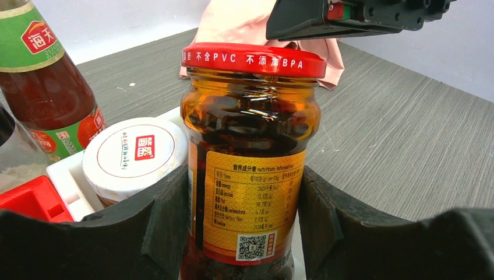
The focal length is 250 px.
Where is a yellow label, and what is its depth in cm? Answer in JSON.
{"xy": [253, 184], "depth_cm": 9.9}
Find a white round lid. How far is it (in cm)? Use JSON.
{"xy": [134, 153], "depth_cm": 14.8}
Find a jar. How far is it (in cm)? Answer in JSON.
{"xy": [251, 112], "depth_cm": 9.1}
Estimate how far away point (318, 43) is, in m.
0.413
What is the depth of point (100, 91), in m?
0.349
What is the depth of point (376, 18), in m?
0.113
